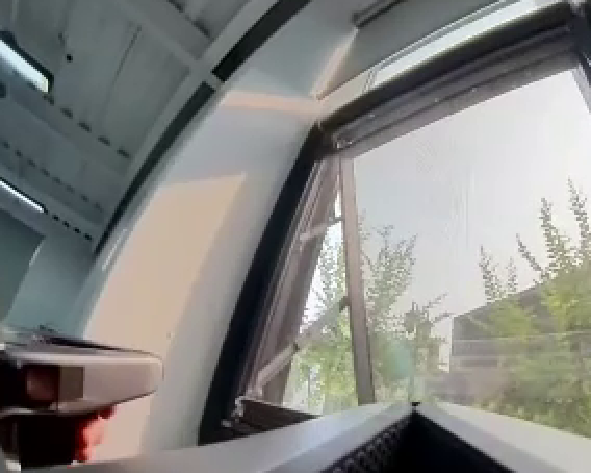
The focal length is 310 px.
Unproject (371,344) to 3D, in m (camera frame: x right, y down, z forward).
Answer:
(0.180, 0.275, 0.756)

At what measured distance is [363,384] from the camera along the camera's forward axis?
2.452 ft

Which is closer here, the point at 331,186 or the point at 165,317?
the point at 165,317

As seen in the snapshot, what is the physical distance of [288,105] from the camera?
0.830m

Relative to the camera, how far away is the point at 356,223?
2.738 feet

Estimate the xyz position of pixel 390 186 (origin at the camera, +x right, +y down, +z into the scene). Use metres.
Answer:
(0.234, -0.130, 0.773)

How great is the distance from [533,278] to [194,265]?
63.6 centimetres

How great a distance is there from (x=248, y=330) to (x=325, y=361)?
231 mm

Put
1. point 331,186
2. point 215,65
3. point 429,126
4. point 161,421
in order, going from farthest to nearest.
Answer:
point 215,65 → point 331,186 → point 429,126 → point 161,421

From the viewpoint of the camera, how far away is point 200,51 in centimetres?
180.2

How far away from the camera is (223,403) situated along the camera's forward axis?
1.807 ft

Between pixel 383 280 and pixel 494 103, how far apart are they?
0.502 meters

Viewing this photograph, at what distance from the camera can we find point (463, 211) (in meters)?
0.608

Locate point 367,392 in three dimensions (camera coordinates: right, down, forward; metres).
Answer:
(0.162, 0.399, 0.739)

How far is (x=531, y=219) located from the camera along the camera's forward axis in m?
0.487

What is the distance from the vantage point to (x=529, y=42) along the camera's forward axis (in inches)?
17.60

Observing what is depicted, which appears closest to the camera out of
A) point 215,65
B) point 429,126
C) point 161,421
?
point 161,421

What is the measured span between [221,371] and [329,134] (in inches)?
25.16

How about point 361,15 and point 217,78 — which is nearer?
point 361,15

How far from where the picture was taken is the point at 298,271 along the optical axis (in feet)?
2.405

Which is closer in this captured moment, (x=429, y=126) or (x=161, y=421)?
(x=161, y=421)

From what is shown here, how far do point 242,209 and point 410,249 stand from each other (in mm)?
386

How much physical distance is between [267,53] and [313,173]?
0.356 metres
